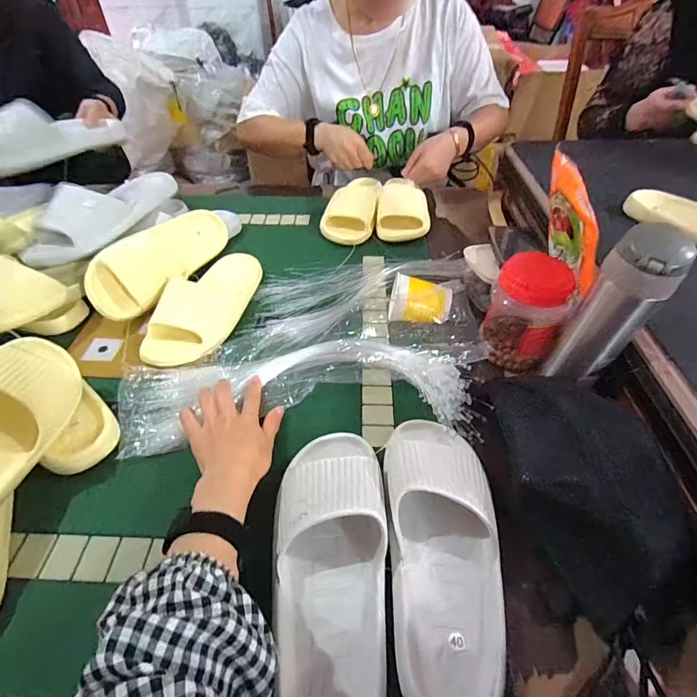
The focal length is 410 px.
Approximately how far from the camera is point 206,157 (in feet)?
7.713

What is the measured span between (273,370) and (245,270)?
196 mm

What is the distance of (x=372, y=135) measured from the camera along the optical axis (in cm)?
93.8

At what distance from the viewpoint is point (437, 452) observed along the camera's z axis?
0.423m

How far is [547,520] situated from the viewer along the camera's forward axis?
398 millimetres

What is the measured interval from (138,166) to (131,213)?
1690 millimetres

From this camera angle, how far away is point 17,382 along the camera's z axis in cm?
41.0

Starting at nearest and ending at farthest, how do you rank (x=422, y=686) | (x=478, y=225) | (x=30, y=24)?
(x=422, y=686) < (x=478, y=225) < (x=30, y=24)

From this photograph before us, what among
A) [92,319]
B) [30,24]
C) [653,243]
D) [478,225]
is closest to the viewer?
[653,243]

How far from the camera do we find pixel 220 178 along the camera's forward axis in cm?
246.2

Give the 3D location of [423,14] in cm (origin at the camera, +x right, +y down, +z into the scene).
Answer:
(15.6, -69.5, 85.4)

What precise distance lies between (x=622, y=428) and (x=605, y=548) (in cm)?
11.5

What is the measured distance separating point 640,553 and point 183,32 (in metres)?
2.774

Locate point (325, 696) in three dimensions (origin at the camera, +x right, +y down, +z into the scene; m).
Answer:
(-0.018, 0.264, 0.311)

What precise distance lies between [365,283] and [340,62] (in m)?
0.552

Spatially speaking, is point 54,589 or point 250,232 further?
point 250,232

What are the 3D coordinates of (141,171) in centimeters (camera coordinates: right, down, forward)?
(-106.1, -91.0, 210.6)

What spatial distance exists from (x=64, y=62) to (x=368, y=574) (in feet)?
4.217

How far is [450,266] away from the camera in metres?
0.717

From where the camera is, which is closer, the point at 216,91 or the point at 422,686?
the point at 422,686

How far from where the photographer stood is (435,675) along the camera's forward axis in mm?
321

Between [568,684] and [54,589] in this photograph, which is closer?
[568,684]

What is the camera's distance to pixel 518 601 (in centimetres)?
38.1
